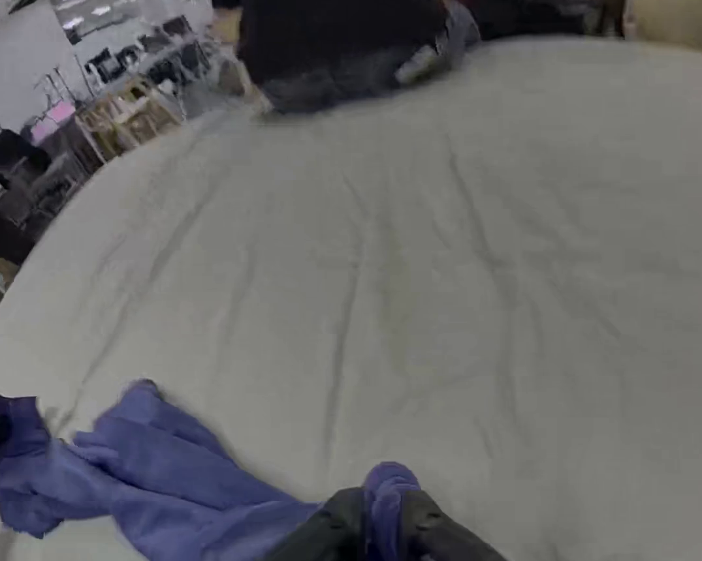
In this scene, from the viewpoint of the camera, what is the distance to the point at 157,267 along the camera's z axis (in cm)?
43.8

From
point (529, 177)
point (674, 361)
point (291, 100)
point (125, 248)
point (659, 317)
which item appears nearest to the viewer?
point (674, 361)

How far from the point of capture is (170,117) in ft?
10.342

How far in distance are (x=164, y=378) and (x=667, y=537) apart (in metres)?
0.392

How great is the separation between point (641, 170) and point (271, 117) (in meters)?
0.617

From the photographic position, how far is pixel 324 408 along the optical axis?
236 mm

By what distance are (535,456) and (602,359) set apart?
7.7 centimetres

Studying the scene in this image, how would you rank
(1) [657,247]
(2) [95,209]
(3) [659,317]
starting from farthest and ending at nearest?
(2) [95,209], (1) [657,247], (3) [659,317]

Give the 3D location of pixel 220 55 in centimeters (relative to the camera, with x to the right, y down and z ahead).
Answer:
(-69.9, -119.5, 167.3)

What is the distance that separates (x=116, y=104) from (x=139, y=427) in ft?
12.230

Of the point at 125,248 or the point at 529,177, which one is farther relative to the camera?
the point at 125,248

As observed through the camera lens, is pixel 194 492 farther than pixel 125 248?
No

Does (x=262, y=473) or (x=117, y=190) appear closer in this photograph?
(x=262, y=473)

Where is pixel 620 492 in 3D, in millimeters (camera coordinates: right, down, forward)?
(143, 109, 138)

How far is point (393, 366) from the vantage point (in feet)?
0.786

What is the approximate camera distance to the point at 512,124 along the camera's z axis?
0.402 metres

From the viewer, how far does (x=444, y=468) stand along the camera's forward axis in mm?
185

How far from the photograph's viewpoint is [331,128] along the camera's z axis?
53.8 cm

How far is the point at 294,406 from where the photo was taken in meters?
0.244

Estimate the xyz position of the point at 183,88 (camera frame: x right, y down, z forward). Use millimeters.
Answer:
(-880, -1021, 1681)

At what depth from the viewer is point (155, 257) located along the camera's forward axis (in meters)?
0.457

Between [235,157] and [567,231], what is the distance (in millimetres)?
513

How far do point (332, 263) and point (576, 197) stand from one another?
0.230 metres
